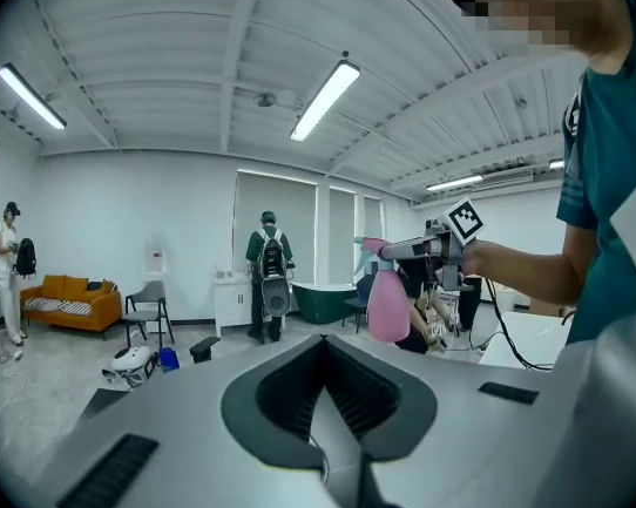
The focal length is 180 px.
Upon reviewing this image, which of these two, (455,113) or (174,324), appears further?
(174,324)

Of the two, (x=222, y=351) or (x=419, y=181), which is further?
(x=419, y=181)

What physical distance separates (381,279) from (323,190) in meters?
3.547

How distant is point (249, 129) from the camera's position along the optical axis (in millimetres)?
2196

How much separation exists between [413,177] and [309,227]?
2.613 metres

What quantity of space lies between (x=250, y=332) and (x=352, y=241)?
278.7cm

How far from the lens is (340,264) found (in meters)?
3.851

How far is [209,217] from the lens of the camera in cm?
261.8

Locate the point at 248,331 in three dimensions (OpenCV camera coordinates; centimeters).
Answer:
(-105.3, 116.5, 247.5)

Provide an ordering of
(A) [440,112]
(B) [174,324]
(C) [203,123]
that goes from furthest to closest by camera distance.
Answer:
(B) [174,324] > (C) [203,123] > (A) [440,112]

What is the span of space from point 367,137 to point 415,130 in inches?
29.05

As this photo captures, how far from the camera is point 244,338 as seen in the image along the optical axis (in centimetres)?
227.0

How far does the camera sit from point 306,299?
2916mm

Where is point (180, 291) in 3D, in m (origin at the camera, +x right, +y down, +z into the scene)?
(-2.169, 0.603, 2.397)

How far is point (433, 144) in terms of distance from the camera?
2.306 m

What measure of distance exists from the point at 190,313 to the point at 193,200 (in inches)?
71.69

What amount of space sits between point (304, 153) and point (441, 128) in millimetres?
2308

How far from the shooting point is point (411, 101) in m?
1.511

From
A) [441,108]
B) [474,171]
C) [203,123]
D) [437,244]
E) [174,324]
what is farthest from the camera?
[474,171]

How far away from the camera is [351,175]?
355.3cm

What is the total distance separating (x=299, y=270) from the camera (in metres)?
3.473

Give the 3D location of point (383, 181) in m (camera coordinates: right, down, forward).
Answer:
(1.596, -1.798, 3.983)

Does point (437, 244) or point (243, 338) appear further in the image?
point (243, 338)
